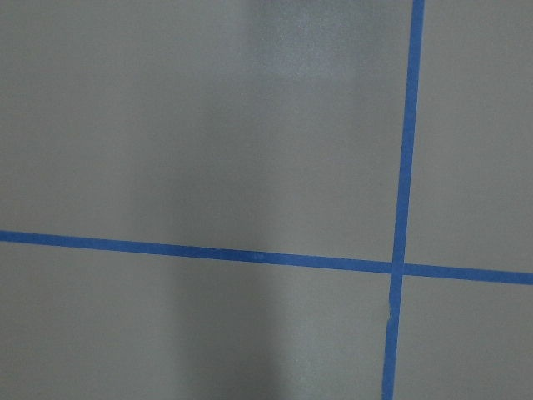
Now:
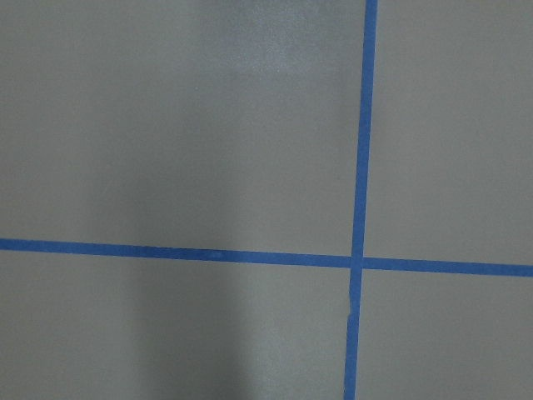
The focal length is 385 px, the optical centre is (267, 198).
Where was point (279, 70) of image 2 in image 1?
[323, 76]
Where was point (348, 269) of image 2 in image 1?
[388, 275]
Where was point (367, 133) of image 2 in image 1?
[411, 140]
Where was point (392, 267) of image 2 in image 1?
[433, 275]
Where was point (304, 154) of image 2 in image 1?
[346, 160]
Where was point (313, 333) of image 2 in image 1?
[352, 337]
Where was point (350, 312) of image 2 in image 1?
[389, 317]
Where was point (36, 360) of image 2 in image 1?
[85, 351]
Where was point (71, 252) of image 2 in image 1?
[120, 249]
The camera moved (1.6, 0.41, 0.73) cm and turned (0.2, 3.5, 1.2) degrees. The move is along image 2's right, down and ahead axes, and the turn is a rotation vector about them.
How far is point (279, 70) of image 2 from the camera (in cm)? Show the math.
Same point in image 1: (323, 76)
Lens distortion: small
Corrected for the turn = (323, 76) rotated by (-0.2, -3.5, -1.2) degrees = (297, 77)
Shift in x = 297 - 279 = 18 px
Pixels from centre = 297 - 267 = 30 px
Depth = (focal length * move right - pixels from centre * move ahead) / shift = (385 * 1.6 - 30 * 0.73) / 18 = (616 - 21.9) / 18 = 594.1 / 18 = 33.0 cm
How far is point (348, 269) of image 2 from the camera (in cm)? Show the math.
Same point in image 1: (388, 275)
Lens distortion: small
Corrected for the turn = (388, 275) rotated by (-0.2, -3.5, -1.2) degrees = (364, 273)
Shift in x = 364 - 348 = 16 px
Pixels from centre = 364 - 267 = 97 px
Depth = (focal length * move right - pixels from centre * move ahead) / shift = (385 * 1.6 - 97 * 0.73) / 16 = (616 - 70.81) / 16 = 545.19 / 16 = 34.1 cm
